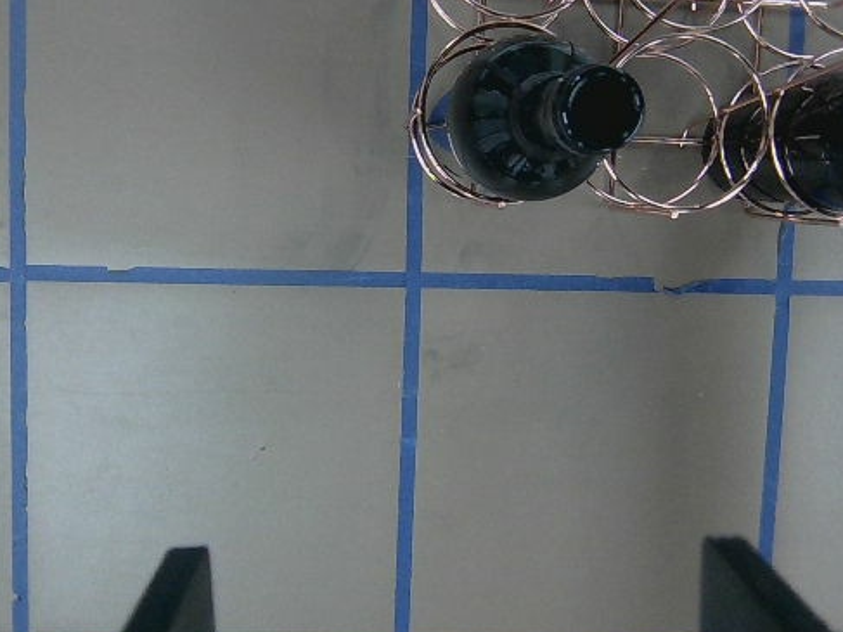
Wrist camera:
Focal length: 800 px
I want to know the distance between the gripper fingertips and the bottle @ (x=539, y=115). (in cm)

16.0

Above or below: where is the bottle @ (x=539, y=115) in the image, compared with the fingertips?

above

